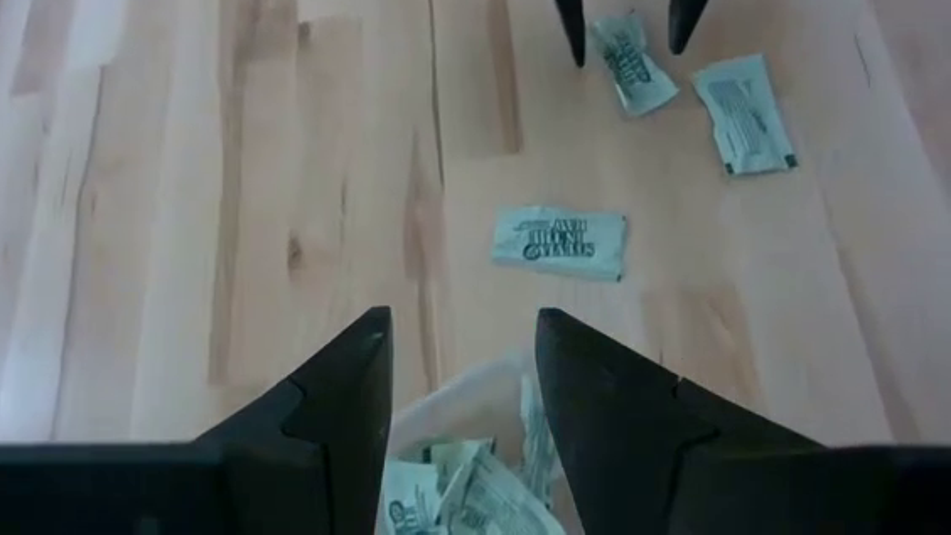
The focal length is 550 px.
In this image, is the pale green Stevia packet at [644, 86] less than 20 in from the tips of the fingers? (yes/no)
Answer: yes
